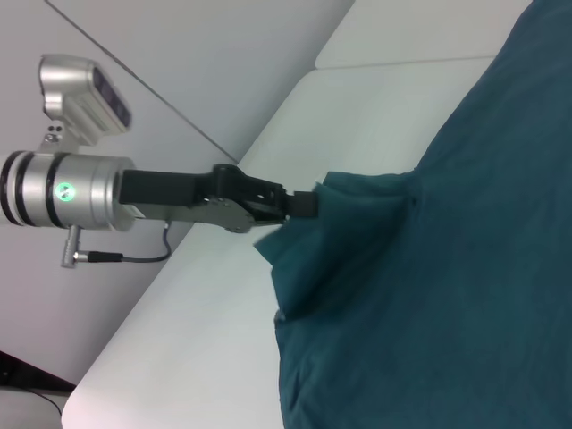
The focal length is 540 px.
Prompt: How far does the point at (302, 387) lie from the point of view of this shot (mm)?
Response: 430 mm

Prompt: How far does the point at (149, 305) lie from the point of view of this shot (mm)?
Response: 724 mm

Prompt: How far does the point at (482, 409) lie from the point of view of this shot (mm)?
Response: 325 mm

